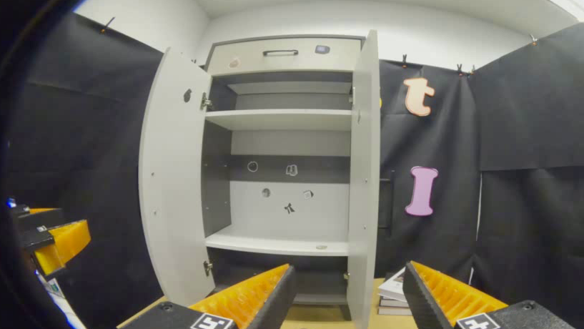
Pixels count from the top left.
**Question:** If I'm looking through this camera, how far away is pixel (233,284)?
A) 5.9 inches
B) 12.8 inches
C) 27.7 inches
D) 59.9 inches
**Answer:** C

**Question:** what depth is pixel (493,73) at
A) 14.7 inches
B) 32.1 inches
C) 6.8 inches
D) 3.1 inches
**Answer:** B

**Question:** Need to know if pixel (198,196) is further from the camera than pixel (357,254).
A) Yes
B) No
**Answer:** A

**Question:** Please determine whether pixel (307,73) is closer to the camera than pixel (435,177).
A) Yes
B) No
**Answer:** A

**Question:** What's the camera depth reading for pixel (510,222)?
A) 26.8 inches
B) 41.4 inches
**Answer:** A

